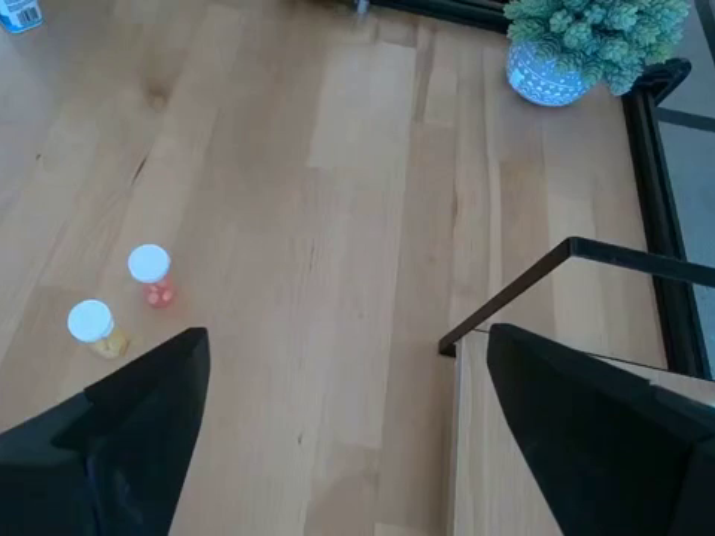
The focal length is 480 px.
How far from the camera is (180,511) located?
0.306 meters

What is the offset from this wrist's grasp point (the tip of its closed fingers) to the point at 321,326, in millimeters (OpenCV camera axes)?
(-29, 28, 274)

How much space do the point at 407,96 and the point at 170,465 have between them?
1.617ft

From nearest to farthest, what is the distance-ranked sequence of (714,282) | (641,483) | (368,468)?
(641,483)
(714,282)
(368,468)

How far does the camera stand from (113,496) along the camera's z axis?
60mm

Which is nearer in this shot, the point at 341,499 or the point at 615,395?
the point at 615,395

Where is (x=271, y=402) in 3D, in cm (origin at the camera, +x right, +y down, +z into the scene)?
(-6.3, 9.9, 34.9)

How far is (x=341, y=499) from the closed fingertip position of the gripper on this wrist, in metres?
0.263

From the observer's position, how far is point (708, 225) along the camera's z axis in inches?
67.56

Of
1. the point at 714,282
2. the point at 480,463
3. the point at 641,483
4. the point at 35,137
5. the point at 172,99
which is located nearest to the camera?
the point at 641,483

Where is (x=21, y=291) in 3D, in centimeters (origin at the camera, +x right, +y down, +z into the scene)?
(-25.6, 1.8, 34.2)

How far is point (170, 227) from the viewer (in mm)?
392

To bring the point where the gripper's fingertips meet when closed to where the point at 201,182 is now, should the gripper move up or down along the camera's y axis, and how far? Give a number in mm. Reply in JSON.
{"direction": "up", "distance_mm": 94}

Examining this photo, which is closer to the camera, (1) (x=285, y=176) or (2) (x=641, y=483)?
(2) (x=641, y=483)

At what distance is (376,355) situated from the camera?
0.383 m

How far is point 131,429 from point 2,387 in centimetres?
33.3

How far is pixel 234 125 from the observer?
0.452m

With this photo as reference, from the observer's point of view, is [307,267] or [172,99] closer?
[307,267]

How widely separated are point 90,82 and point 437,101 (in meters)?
0.350

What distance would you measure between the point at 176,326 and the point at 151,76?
263 millimetres

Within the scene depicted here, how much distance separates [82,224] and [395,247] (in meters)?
0.265

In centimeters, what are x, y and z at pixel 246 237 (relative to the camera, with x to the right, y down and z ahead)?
(-9.5, -2.6, 40.3)

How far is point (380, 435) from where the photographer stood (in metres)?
0.357

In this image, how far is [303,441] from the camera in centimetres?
34.3

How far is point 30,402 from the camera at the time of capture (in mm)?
312

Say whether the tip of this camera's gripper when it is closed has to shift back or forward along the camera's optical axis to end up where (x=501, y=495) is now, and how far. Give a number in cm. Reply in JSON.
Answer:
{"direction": "forward", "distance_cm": 20.2}

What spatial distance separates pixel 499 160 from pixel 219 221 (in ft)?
0.937
